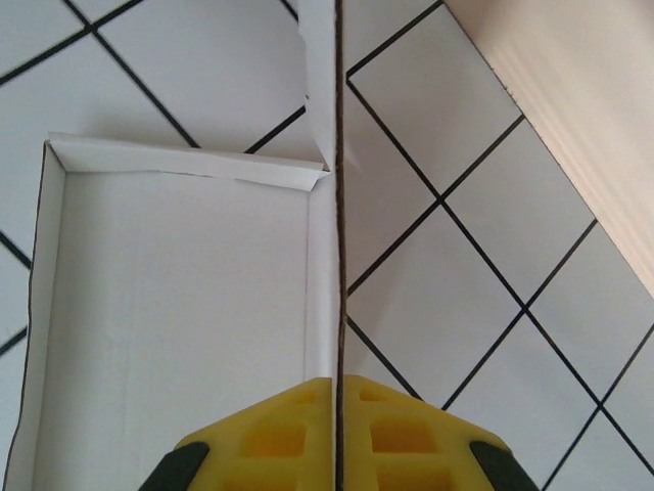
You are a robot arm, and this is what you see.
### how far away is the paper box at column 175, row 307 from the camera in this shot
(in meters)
The depth is 0.214 m.

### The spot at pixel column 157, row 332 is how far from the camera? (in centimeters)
Roughly 21.0 cm.

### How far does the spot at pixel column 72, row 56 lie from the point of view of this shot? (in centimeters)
20.6 cm, roughly.

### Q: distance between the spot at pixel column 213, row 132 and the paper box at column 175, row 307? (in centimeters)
It's about 9.8 cm.

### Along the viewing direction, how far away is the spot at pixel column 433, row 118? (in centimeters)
The camera is 27.0 cm from the spot at pixel column 433, row 118.

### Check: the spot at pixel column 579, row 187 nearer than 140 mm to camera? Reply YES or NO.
NO

